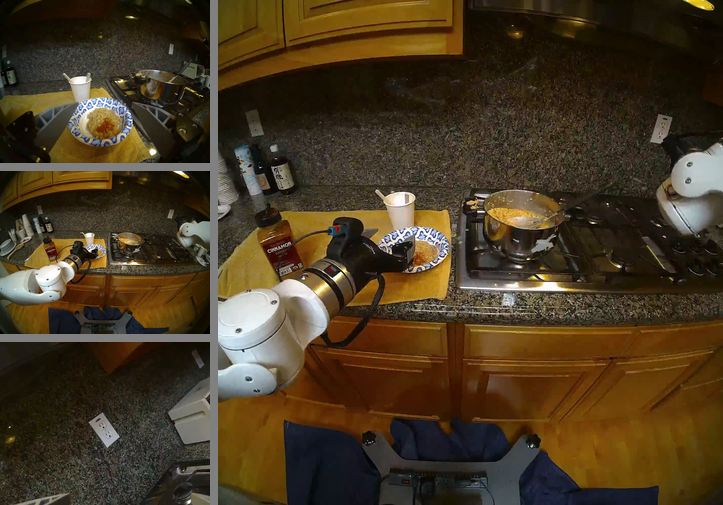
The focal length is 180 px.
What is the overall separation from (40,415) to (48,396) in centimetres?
6.6

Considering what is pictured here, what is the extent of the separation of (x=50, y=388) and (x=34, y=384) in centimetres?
4.8

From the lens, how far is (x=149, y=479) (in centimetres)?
68.7

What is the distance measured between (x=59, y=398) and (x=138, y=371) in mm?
378

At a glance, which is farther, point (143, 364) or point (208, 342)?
point (208, 342)

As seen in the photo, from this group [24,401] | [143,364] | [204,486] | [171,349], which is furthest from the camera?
[171,349]

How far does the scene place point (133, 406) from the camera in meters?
0.735

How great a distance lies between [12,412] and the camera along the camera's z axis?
535 mm

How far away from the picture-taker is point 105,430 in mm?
654

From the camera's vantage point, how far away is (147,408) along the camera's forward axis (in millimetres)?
764

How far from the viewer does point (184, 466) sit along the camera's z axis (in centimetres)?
61.8

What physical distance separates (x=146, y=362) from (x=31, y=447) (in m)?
0.609

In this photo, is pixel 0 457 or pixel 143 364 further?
pixel 143 364

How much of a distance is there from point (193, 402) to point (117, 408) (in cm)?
30.8

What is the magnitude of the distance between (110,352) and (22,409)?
35.0cm

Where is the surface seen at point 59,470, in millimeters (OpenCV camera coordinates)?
(-146, 143, 552)

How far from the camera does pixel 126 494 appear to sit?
627 millimetres

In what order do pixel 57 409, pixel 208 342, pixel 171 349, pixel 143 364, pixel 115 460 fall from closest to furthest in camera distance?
pixel 57 409 < pixel 115 460 < pixel 143 364 < pixel 171 349 < pixel 208 342

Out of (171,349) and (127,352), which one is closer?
(127,352)

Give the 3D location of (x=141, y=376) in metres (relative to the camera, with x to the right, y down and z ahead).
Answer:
(0.155, -0.211, 0.790)

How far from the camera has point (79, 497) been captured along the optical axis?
557 millimetres

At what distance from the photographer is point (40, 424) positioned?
22.15 inches

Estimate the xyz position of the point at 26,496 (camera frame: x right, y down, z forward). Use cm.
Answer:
(-23.0, 20.2, 49.6)
